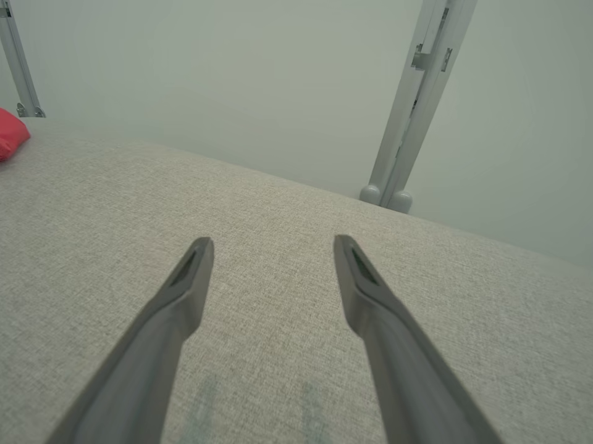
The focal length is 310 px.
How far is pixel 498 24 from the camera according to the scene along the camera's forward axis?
47.1 cm

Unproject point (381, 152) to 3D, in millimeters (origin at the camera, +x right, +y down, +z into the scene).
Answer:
(164, -136, 615)

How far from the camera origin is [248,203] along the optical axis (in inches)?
11.10

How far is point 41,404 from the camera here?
11.9cm

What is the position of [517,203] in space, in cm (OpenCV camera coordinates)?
(40.3, -3.3, 59.5)

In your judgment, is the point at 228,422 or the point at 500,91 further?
the point at 500,91

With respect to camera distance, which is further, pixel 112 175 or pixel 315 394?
pixel 112 175

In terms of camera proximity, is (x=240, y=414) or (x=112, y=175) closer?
(x=240, y=414)

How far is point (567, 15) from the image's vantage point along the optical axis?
442 millimetres

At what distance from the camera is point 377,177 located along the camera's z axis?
2.111ft

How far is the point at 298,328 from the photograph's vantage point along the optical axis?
17.4 cm

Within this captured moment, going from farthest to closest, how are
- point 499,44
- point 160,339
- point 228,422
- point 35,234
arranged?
point 499,44 → point 35,234 → point 228,422 → point 160,339

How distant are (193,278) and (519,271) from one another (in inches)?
11.31

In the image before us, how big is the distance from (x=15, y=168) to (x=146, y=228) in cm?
18.4

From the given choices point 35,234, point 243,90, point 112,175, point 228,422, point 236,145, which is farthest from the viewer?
point 236,145

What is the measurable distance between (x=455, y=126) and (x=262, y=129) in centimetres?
36.5

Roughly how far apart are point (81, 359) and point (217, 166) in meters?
0.26

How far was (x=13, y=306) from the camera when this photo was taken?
6.02 inches

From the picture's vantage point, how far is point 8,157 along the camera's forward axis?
0.28 meters

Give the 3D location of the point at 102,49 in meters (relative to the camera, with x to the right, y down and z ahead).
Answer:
(-0.458, -0.413, 0.661)

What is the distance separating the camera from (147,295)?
0.17 meters

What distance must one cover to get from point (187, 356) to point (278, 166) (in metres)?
0.58

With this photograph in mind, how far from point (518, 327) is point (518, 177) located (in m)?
0.46
